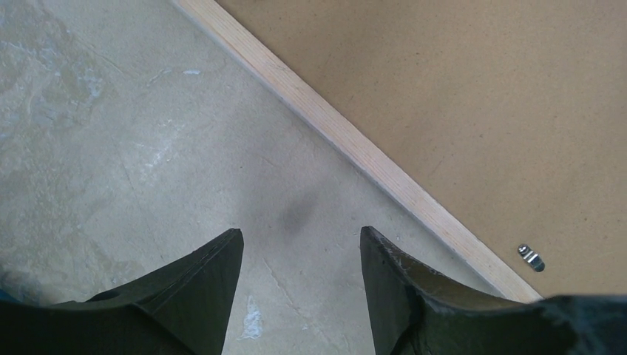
<question>How far should I advance the hand so its fingertips are level with the small metal clip seen at (529,255)? Use a full sentence.</question>
<answer>The axial distance from the jaws to the small metal clip seen at (529,255) is 2.3 cm.</answer>
<question>Looking down from my wrist, is the small metal clip seen at (529,255) off to my left?</question>
<answer>No.</answer>
